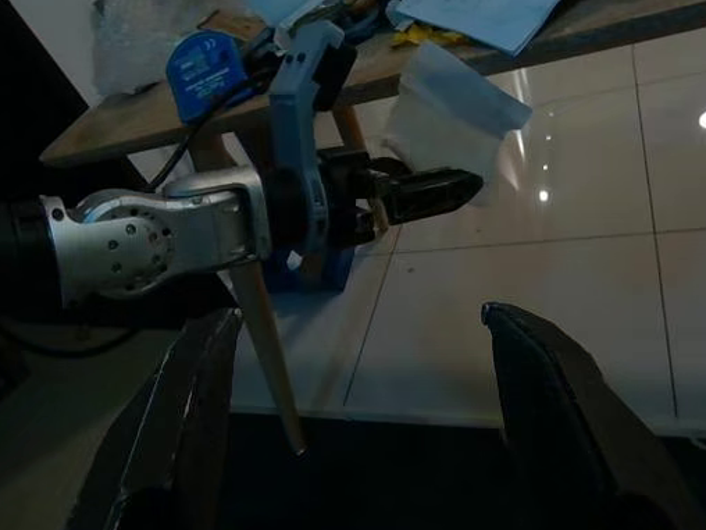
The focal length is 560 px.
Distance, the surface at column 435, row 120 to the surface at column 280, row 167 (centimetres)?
~13cm
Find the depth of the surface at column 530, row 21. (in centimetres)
~38cm
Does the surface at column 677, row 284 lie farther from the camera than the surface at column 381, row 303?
No
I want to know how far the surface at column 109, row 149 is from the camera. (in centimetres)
~63cm
